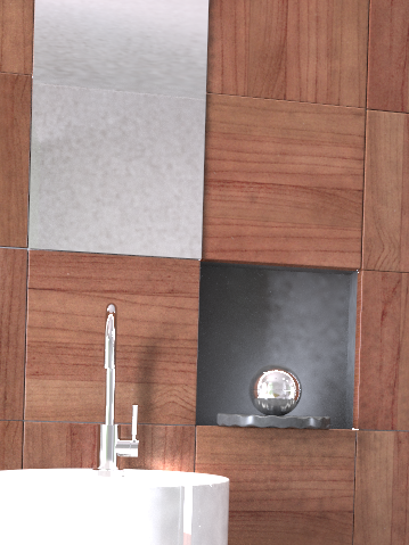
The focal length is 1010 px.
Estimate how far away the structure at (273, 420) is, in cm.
197.3
